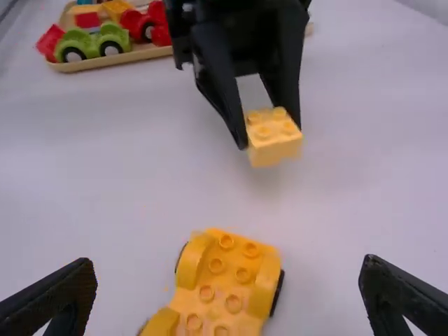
Prompt: Which side of the dark wheel near (72, 54), left or right, should a spoon go if it must sit between the dark wheel near (72, 54) and the yellow block near (274, 136) in the picture?
[1] left
[2] right
Response: 2

Prompt: In the camera's image, would moving the dark wheel near (72, 54) straight to the right head it toward the yellow block near (274, 136)?
[1] yes
[2] no
Response: 1

